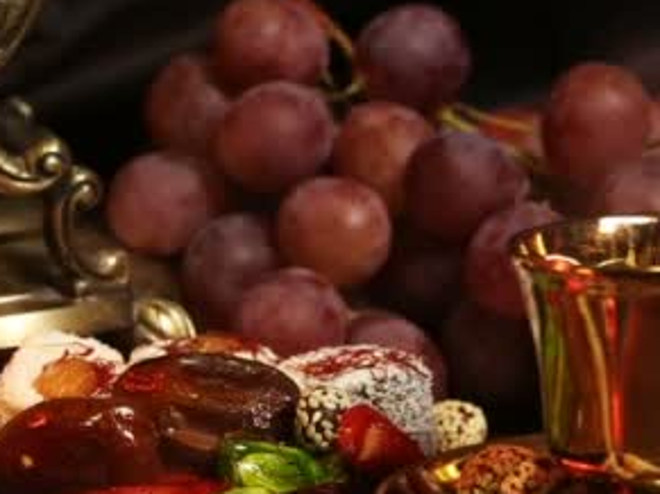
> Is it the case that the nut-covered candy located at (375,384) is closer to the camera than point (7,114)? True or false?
True.
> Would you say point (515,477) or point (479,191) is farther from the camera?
Seen from the camera, of point (515,477) and point (479,191) the further one is point (479,191).
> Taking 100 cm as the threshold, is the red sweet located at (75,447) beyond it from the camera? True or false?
False.
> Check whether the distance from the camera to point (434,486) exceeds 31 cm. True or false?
True.
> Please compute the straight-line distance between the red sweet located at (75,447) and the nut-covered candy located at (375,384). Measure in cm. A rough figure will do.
The vector from the red sweet located at (75,447) to the nut-covered candy located at (375,384) has a length of 7 cm.
